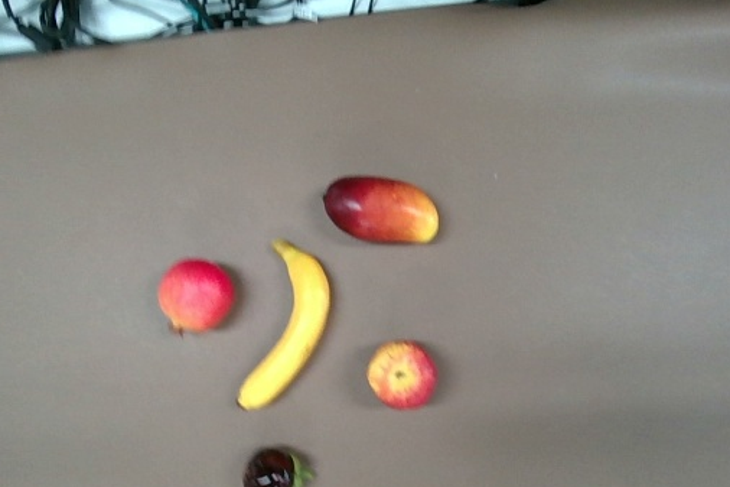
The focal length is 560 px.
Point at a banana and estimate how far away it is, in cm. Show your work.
Position in the image: (270, 379)
Edge pixels: (273, 401), (306, 253)
Apparent span = sqrt((306 - 273)**2 + (401 - 253)**2) = 152 px
True span ~ 16.7 cm
Distance from the camera = focal length * true span / apparent span = 560 * 16.7 / 152 = 61.5 cm
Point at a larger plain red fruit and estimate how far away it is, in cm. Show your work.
Position in the image: (196, 294)
Edge pixels: (157, 296), (234, 296)
Apparent span = 234 - 157 = 77 px
True span ~ 8.0 cm
Distance from the camera = focal length * true span / apparent span = 560 * 8.0 / 77 = 58.2 cm
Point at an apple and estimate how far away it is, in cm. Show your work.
Position in the image: (401, 369)
Edge pixels: (368, 374), (436, 374)
Apparent span = 436 - 368 = 68 px
True span ~ 6.8 cm
Distance from the camera = focal length * true span / apparent span = 560 * 6.8 / 68 = 56.0 cm
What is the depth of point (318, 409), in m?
0.638
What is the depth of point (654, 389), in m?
0.590
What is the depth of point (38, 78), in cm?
67.0
